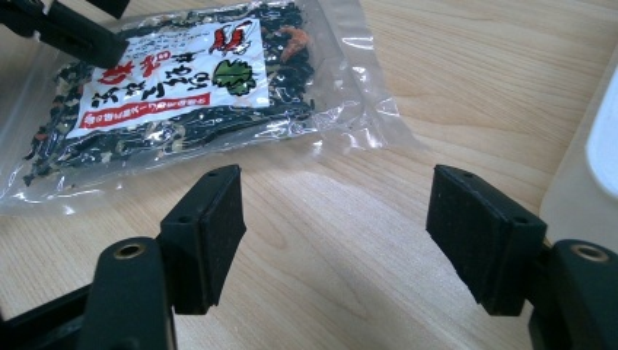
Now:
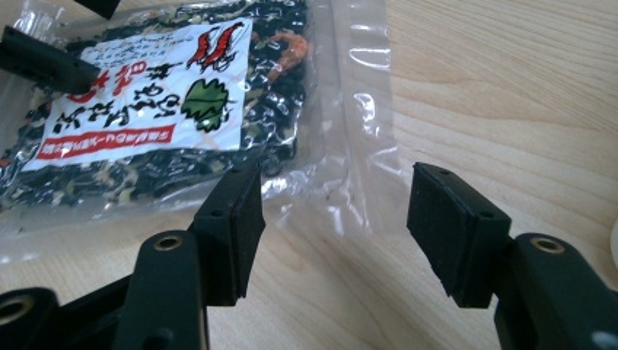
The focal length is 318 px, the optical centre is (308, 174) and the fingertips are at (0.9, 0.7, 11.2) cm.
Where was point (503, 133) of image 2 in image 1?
[455, 135]
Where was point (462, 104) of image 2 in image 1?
[422, 113]
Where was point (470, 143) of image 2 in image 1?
[429, 143]
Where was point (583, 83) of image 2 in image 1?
[517, 99]
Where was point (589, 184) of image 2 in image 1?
[524, 175]
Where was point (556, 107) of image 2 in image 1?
[496, 116]
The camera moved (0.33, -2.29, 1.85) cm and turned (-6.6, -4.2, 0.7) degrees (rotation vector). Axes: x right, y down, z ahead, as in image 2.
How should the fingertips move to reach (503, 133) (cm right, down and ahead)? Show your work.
Match in image 1: (455, 135)
Lens distortion: small
Without the rotation = (455, 135) rotated by (6.6, 4.2, -0.7) degrees = (487, 93)
Disparity in y = 93 - 133 = -40 px
Pixels from centre = 93 - 174 = -81 px
Depth = (focal length × move down - pixels from centre × move ahead) / disparity = (318 × (-2.29) - (-81) × 1.85) / (-40) = (-728.22 - (-149.85)) / (-40) = -578.37 / (-40) = 14.5 cm
Right of the camera = (x - centre x) × depth / focal length = (503 - 308) × 14.5 / 318 = 8.9 cm
Down from the camera = (y - centre y) × depth / focal length = (133 - 174) × 14.5 / 318 = -1.9 cm
Offset = (right, down, depth) - fingertips = (8.9, -1.9, 14.5) - (0.9, 0.7, 11.2) = (8.0, -2.6, 3.3) cm
Between the fingers? no
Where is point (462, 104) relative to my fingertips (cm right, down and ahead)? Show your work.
Match in image 1: (422, 113)
Lens distortion: small
Without the rotation = (422, 113) rotated by (6.6, 4.2, -0.7) degrees = (452, 70)
Disparity in y = 70 - 104 = -34 px
Pixels from centre = 70 - 174 = -104 px
Depth = (focal length × move down - pixels from centre × move ahead) / disparity = (318 × (-2.29) - (-104) × 1.85) / (-34) = (-728.22 - (-192.4)) / (-34) = -535.82 / (-34) = 15.8 cm
Right of the camera = (x - centre x) × depth / focal length = (462 - 308) × 15.8 / 318 = 7.7 cm
Down from the camera = (y - centre y) × depth / focal length = (104 - 174) × 15.8 / 318 = -3.5 cm
Offset = (right, down, depth) - fingertips = (7.7, -3.5, 15.8) - (0.9, 0.7, 11.2) = (6.8, -4.2, 4.6) cm
Between the fingers? no
